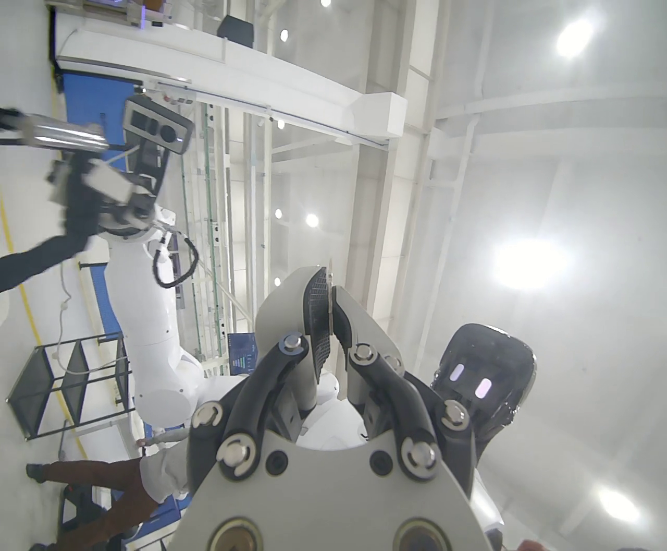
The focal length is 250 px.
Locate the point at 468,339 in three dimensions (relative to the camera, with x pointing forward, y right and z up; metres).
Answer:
(0.502, 0.282, -0.109)

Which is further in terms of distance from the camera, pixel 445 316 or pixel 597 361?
pixel 445 316

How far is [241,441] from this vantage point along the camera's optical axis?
63 mm

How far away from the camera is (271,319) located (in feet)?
0.348

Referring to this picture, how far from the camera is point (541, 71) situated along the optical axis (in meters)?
3.179

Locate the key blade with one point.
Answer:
(330, 284)

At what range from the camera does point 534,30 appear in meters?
3.105

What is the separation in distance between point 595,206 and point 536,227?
0.717m

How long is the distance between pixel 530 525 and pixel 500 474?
104.1cm

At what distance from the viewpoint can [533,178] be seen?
3.481 meters

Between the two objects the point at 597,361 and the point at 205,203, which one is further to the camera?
the point at 205,203

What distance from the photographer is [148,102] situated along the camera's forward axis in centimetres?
24.5

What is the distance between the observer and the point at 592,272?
10.003ft

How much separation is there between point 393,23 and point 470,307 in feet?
16.789

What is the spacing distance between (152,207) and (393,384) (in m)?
0.290

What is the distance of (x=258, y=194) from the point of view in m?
4.941

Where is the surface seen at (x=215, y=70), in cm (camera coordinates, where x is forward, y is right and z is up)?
(307.1, -149.0, 280.2)
